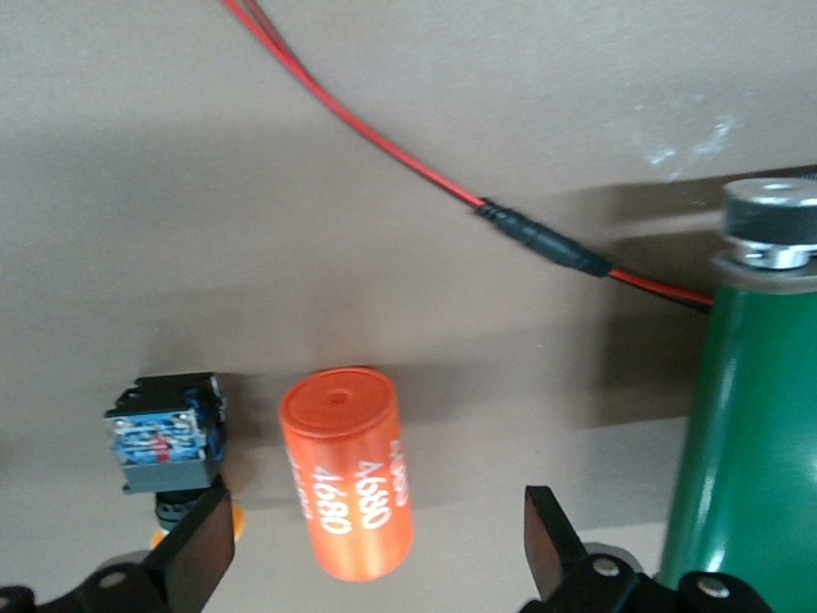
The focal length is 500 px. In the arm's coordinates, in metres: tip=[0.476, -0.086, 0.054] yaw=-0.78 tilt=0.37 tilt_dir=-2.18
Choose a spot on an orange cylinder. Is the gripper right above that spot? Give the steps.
Orange cylinder: pixel (338, 415)
Where the gripper would land: (380, 447)
Error right in the image ≈ -0.016 m
Error up in the image ≈ 0.011 m
Image right, in the arm's axes = (cos(yaw), sin(yaw)) = (cos(-0.78), sin(-0.78)) = (0.711, -0.703)
Image up, in the arm's axes = (-sin(yaw), cos(yaw)) = (0.703, 0.711)
Move = error right × image right + error up × image up = -0.016 × (0.711, -0.703) + 0.011 × (0.703, 0.711) = (-0.004, 0.019) m
Goal = tip + move = (0.476, -0.086) + (-0.004, 0.019) = (0.472, -0.067) m
Distance to move = √((-0.004)² + 0.019²) = 0.019 m
Lined up (within 0.02 m)? 0.019 < 0.02, so yes
